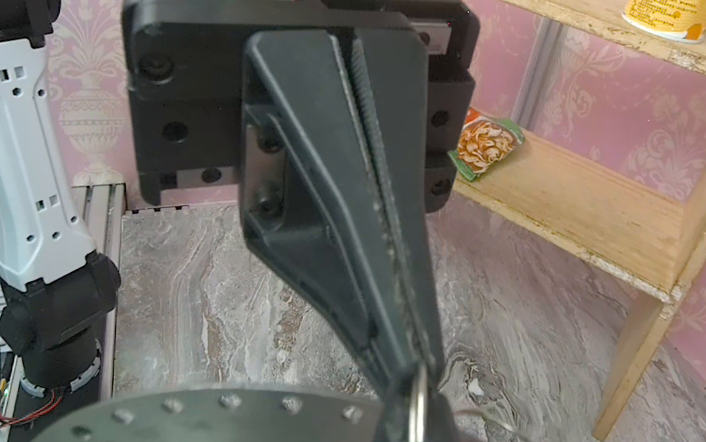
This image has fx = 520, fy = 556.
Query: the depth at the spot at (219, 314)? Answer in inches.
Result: Around 27.2 in.
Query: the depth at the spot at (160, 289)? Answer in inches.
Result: Around 28.0 in.
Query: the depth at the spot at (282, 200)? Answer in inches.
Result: Around 5.7 in.
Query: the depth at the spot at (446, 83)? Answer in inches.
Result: Around 6.5 in.
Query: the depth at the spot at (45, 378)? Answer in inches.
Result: Around 22.3 in.
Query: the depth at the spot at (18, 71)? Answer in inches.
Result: Around 16.4 in.
